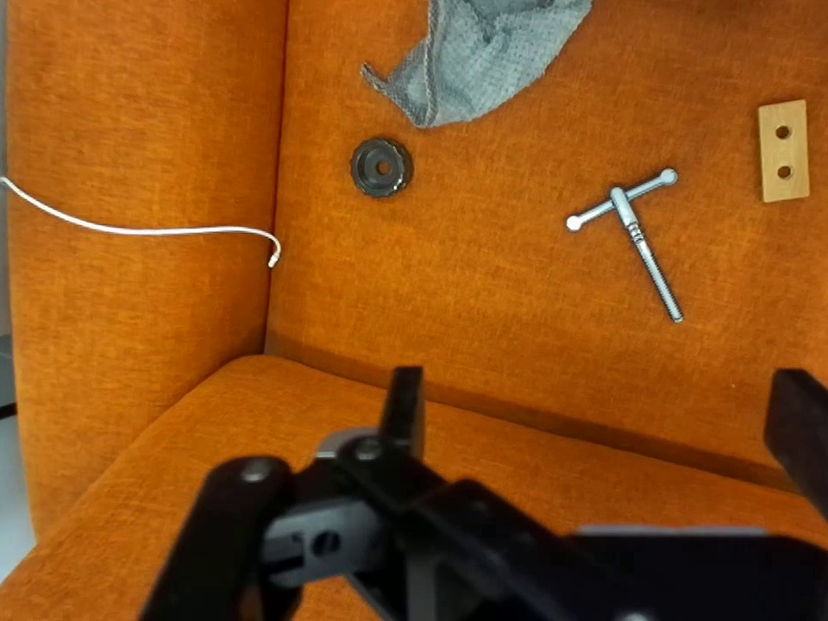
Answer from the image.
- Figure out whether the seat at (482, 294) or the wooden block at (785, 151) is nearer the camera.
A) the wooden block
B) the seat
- A
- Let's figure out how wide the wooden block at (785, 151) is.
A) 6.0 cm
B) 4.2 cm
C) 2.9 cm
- B
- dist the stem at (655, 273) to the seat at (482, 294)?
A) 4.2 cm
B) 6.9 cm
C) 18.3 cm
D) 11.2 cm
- C
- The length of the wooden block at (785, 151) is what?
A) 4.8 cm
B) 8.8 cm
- B
